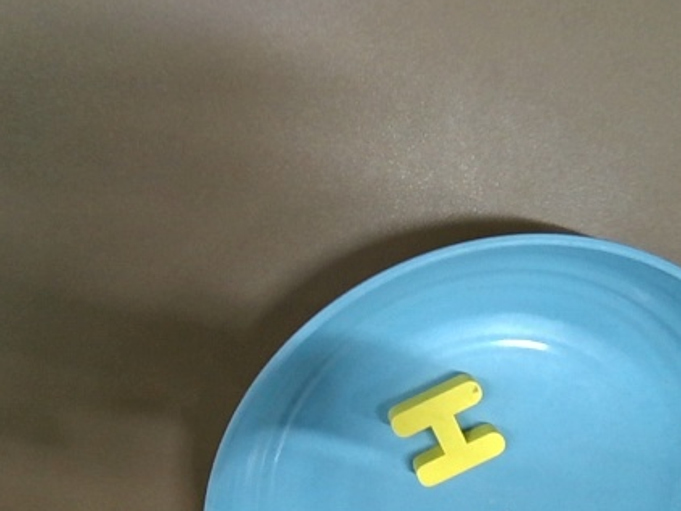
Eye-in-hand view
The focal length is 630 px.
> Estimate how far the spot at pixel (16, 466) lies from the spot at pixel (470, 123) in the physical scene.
7.3 in
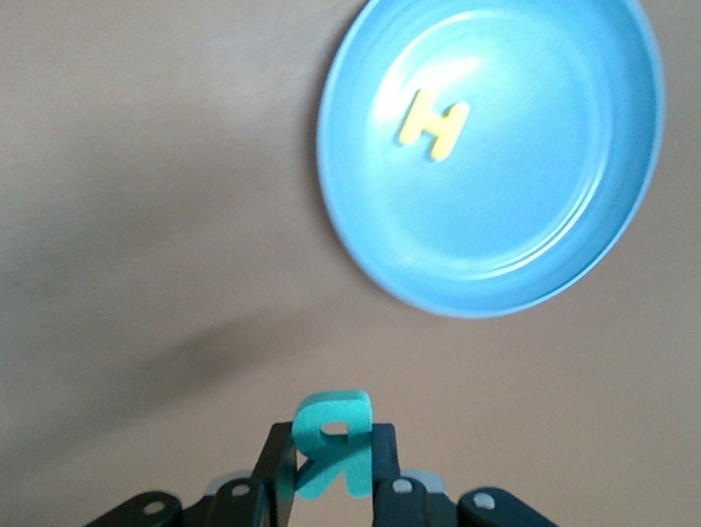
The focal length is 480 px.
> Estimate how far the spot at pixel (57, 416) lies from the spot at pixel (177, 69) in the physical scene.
8.0 in
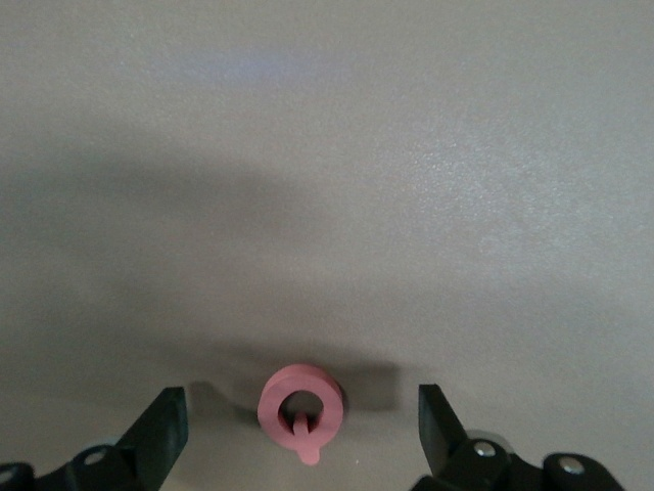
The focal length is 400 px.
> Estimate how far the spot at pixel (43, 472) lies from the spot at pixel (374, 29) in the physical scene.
8.4 in
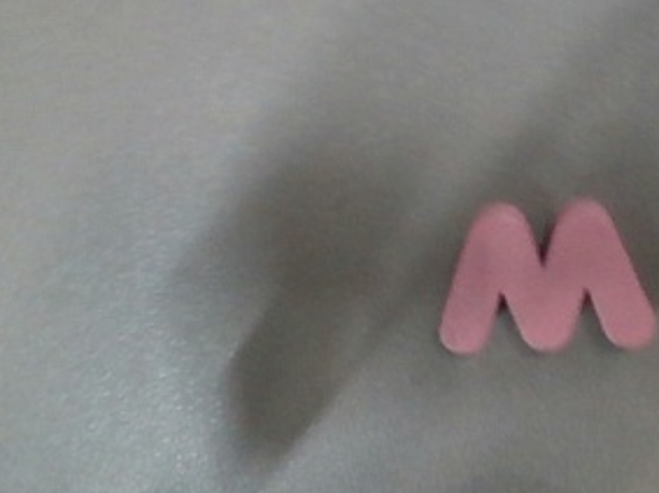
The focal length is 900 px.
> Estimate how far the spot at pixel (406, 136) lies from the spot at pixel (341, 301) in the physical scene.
1.3 in
